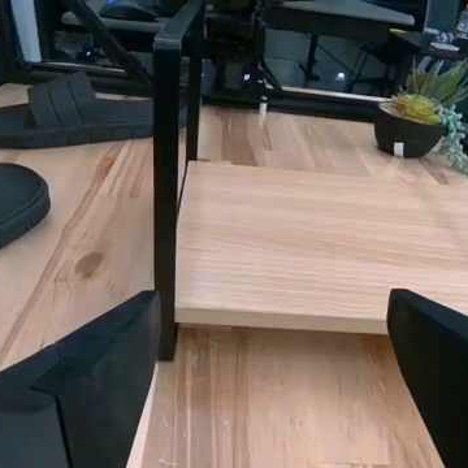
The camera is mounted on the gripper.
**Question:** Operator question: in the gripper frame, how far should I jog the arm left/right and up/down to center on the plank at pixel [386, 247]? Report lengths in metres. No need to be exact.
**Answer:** Move the gripper 0.10 metres to the right and 0.06 metres down.

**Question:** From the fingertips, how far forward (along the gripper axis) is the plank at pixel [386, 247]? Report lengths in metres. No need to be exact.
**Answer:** About 0.20 metres, forward only.

